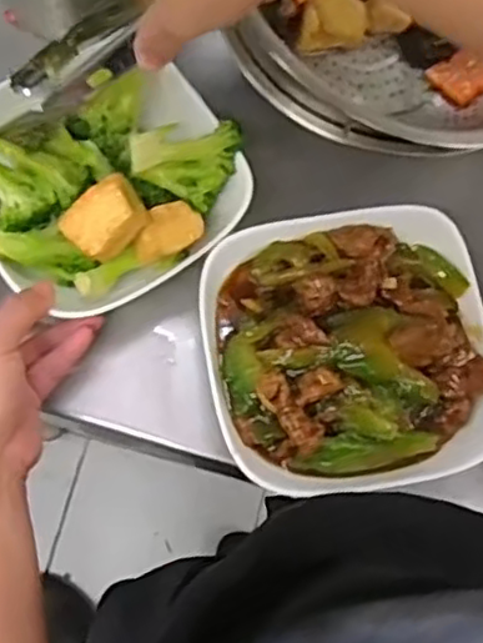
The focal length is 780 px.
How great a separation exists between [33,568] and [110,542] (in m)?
0.912

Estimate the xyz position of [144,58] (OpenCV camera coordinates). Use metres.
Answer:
(-0.042, -0.112, 0.331)

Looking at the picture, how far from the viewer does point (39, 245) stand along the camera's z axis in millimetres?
420

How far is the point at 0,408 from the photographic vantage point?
0.365 metres

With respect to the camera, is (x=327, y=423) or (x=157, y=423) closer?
(x=327, y=423)

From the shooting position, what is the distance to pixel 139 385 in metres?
0.452

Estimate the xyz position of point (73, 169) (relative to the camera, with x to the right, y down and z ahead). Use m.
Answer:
(-0.091, -0.083, 0.419)

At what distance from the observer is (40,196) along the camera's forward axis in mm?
410

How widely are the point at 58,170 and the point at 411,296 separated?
0.203m

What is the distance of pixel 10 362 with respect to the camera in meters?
0.372

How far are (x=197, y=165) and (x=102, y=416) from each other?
0.152 m

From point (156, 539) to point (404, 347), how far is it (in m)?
0.926

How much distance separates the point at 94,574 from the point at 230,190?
933 millimetres

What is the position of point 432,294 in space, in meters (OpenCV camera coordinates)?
(0.105, -0.015, 0.437)

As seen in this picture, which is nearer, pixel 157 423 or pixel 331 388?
pixel 331 388

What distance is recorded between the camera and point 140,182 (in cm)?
43.6

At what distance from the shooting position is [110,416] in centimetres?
44.6

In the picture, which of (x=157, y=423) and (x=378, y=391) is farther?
(x=157, y=423)

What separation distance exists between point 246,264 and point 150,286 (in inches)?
2.19

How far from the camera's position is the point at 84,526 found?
4.025 ft

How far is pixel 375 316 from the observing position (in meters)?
0.414
